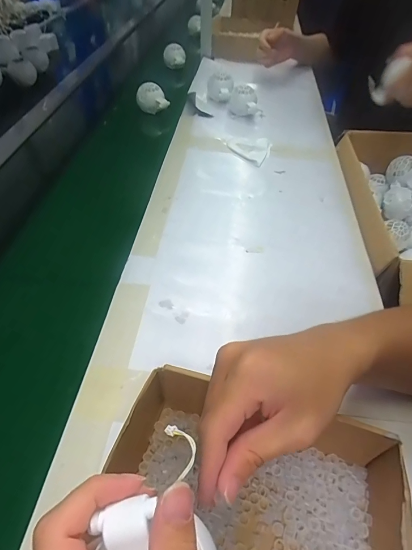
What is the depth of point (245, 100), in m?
0.745
